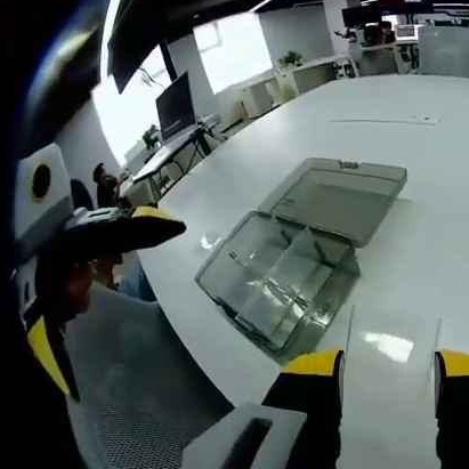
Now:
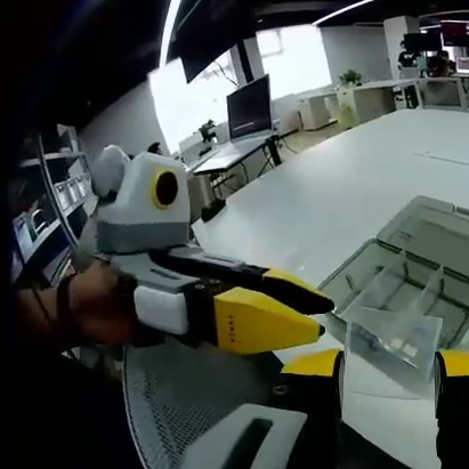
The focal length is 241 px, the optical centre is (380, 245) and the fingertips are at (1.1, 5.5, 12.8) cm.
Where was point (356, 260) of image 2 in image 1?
[237, 236]
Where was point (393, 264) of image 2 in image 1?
[273, 233]
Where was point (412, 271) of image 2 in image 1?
[291, 237]
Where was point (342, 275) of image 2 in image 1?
[225, 253]
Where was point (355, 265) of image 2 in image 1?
[236, 240]
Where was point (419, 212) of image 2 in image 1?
[312, 176]
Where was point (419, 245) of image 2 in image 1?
[302, 210]
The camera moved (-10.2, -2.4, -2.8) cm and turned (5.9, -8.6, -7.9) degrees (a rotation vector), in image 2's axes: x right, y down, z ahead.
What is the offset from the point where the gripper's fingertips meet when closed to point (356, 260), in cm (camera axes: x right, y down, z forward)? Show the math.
Same point in image 1: (237, 236)
Lens distortion: too large to triangulate
Depth by eye ≈ 31.1 cm
Right of the camera = (x - centre x) · depth / focal length = (356 - 380) · 31.1 / 241 = -3.1 cm
Down from the camera = (y - centre y) · depth / focal length = (260 - 245) · 31.1 / 241 = 1.9 cm
From the fingertips = (right, down, depth) - fingertips = (-3.1, 1.9, 31.1) - (1.1, 5.5, 12.8) = (-4.2, -3.6, 18.3) cm
Between the fingers? no
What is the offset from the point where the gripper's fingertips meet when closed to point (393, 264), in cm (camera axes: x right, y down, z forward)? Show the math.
Same point in image 1: (273, 233)
Lens distortion: too large to triangulate
Depth by eye ≈ 27.9 cm
Right of the camera = (x - centre x) · depth / focal length = (393 - 380) · 27.9 / 241 = 1.5 cm
Down from the camera = (y - centre y) · depth / focal length = (264 - 245) · 27.9 / 241 = 2.2 cm
From the fingertips = (right, down, depth) - fingertips = (1.5, 2.2, 27.9) - (1.1, 5.5, 12.8) = (0.4, -3.3, 15.1) cm
Between the fingers? no
